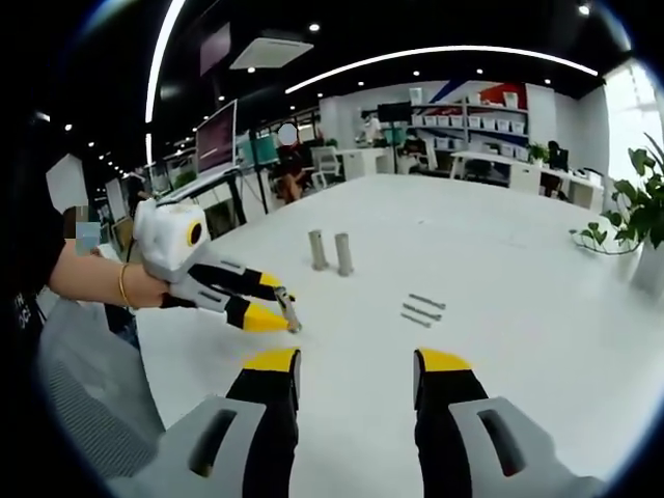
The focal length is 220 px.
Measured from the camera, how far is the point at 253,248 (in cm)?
46.3

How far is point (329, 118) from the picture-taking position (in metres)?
5.117

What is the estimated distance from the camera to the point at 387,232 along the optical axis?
457mm

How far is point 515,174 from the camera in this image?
1.996 metres

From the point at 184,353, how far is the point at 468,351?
34.3 cm

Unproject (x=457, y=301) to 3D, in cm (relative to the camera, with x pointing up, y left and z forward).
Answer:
(-6.3, -14.3, 25.5)

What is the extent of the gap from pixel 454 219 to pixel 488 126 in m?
5.150

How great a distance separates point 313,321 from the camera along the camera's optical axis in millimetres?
258

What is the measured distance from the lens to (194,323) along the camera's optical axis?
260 mm

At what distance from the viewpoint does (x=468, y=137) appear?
404.9cm

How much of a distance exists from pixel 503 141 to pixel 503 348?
17.871ft

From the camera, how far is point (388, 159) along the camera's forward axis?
3.985m

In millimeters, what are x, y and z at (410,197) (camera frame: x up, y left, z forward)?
(177, -206, 674)

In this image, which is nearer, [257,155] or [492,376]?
[492,376]

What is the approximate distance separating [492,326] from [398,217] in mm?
368

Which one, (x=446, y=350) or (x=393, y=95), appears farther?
(x=393, y=95)

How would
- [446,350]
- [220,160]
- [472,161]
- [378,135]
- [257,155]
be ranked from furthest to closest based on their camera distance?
[378,135]
[472,161]
[257,155]
[220,160]
[446,350]

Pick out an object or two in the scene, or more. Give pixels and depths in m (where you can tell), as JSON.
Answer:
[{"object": "large monitor", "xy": [216, 136], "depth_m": 0.615}, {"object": "curved light strip", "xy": [436, 50]}, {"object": "air-conditioning cassette", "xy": [272, 53]}]
